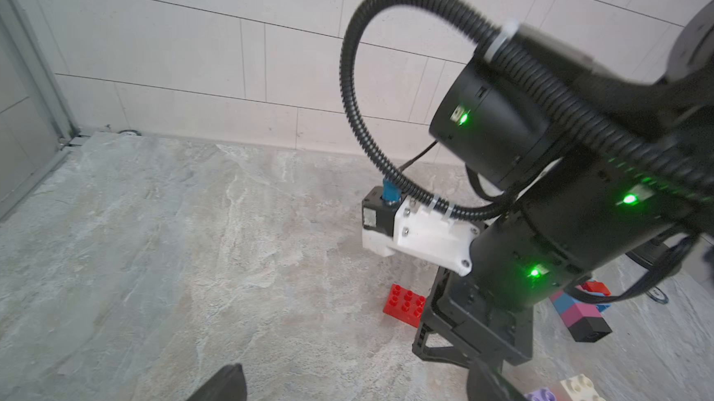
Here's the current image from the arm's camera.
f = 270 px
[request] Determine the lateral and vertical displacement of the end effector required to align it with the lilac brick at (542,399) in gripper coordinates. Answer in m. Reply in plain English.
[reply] The in-plane displacement from the gripper axis to the lilac brick at (542,399) amounts to 0.149 metres to the right and 0.134 metres down.
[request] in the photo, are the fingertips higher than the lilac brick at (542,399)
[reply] Yes.
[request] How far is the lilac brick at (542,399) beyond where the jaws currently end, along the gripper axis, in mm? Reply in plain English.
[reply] The gripper's remaining advance to be level with the lilac brick at (542,399) is 73 millimetres.
